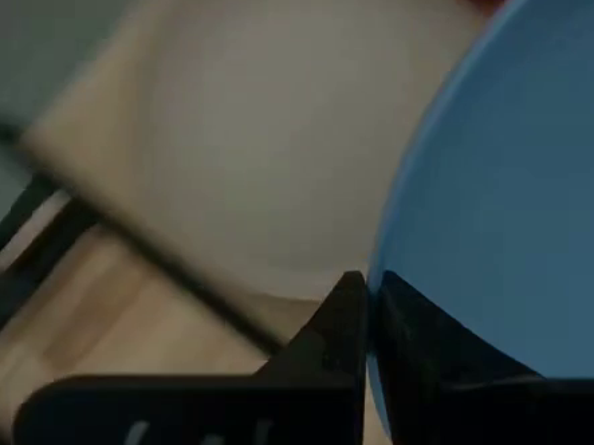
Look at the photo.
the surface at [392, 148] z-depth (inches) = 8.7
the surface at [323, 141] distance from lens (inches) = 8.8
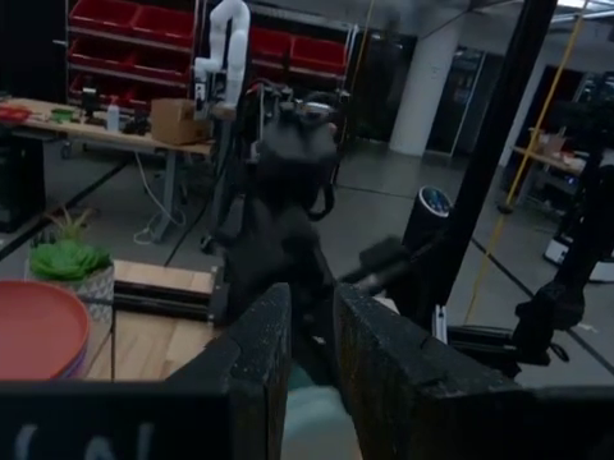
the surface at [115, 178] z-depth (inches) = 146.4
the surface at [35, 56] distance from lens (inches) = 140.3
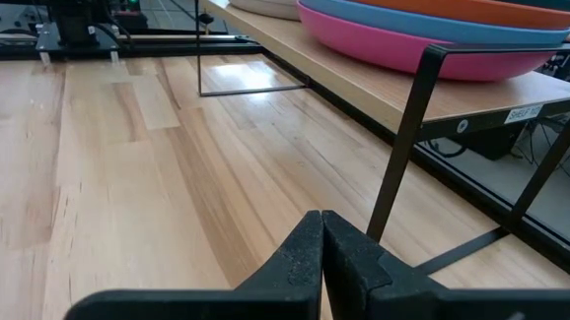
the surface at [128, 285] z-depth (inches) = 8.9
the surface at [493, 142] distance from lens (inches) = 88.1
